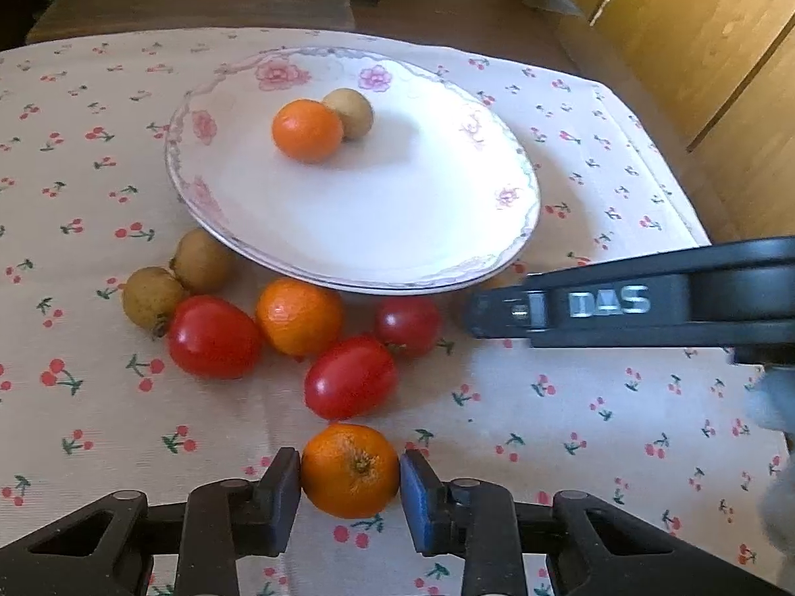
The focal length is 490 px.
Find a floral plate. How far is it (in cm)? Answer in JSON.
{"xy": [426, 204], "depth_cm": 24.4}
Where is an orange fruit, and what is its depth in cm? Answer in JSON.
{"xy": [349, 468], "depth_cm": 13.6}
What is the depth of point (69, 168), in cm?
22.0
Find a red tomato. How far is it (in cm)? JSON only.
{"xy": [214, 341], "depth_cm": 16.9}
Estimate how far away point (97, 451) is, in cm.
16.2
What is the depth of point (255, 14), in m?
0.322
